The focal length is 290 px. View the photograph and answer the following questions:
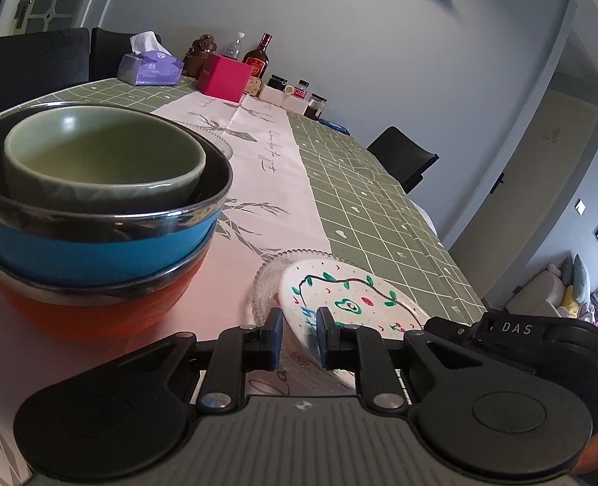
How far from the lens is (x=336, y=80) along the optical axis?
108.8 centimetres

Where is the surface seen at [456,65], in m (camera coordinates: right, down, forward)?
(0.737, -0.837, 1.045)

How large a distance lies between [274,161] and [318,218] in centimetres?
16.5

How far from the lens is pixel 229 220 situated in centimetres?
27.6

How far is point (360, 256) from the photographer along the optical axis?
0.332 meters

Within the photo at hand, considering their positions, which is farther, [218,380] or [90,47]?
[90,47]

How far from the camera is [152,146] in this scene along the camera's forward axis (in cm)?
14.6

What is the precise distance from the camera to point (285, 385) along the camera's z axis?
0.508 feet

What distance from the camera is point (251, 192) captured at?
34.5cm

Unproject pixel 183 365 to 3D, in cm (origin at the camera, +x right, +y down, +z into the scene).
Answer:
(-3.4, 3.6, 7.6)

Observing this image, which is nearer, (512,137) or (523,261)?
(512,137)

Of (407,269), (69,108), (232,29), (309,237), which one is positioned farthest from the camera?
(232,29)

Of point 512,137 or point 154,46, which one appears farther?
point 512,137

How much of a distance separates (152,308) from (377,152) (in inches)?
40.91

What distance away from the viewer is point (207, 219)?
0.348 ft

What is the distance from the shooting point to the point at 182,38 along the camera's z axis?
3.005ft

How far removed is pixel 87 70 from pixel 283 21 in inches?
31.36

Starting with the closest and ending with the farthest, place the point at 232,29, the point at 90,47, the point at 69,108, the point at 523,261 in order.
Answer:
the point at 69,108 < the point at 90,47 < the point at 232,29 < the point at 523,261

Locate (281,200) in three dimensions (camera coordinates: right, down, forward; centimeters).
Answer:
(-2.1, -5.2, 36.2)

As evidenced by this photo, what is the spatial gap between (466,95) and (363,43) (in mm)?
571

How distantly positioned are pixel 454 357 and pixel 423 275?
317mm

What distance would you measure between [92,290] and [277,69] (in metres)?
1.203

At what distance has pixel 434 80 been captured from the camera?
43.01 inches
